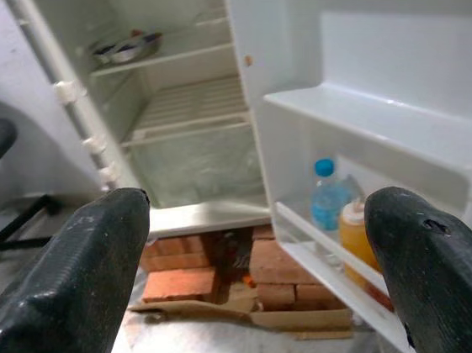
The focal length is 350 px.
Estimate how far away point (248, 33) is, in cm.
47.2
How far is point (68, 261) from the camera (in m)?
0.062
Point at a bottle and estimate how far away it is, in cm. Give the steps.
Location: (331, 193)
Edge pixels: (327, 230), (333, 169)
Size in the image = sqrt((333 - 327)^2 + (230 - 169)^2) = 61 px
Real size ≈ 10.2 cm
Depth = focal length * real size / size in the image = 350 * 10.2 / 61 = 58.5 cm
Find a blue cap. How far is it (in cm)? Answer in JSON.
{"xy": [324, 166], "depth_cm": 52.5}
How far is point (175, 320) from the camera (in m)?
0.945
